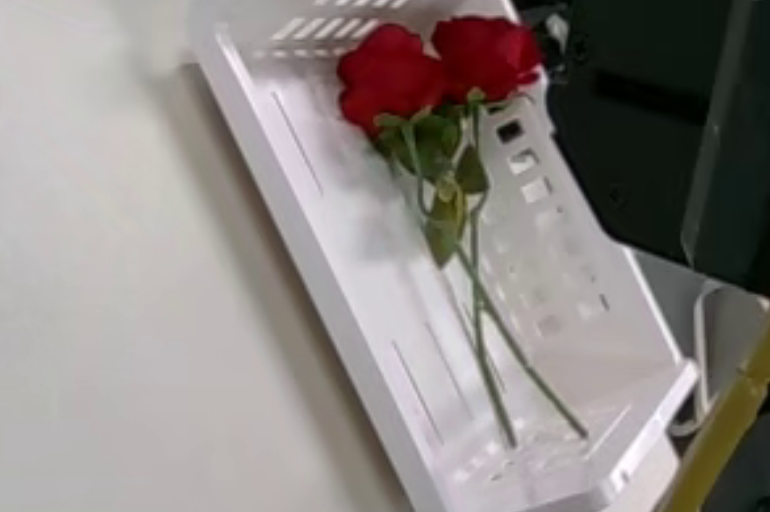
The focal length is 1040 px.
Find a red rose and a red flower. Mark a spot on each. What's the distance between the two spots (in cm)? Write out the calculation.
Red rose: pixel (390, 69), depth: about 69.6 cm
Red flower: pixel (490, 56), depth: about 71.1 cm
Gap across the image: about 6.9 cm
Depth gap = 71.1 - 69.6 = 1.5 cm
Total distance = sqrt(gap across the image^2 + depth gap^2) = sqrt(6.9^2 + 1.5^2) = 7.1 cm
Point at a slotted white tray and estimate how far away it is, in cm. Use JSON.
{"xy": [271, 45], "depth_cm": 66.4}
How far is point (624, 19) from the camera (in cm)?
14.3
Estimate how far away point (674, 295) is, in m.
1.959
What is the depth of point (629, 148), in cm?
14.7
